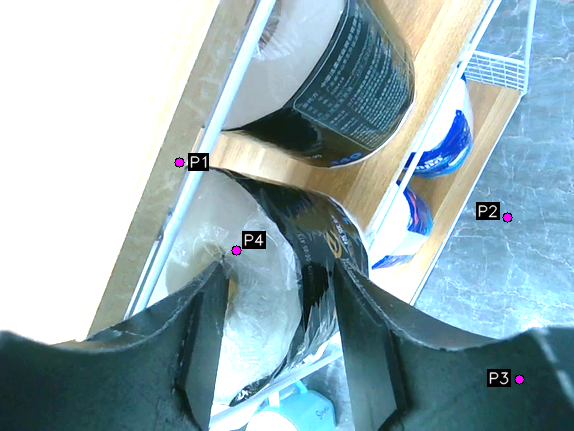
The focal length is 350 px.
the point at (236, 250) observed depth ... 129 mm
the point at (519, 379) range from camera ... 38 mm
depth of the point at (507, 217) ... 393 mm
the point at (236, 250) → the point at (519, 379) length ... 101 mm
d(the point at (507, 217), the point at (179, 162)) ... 416 mm
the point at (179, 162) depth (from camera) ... 81 mm
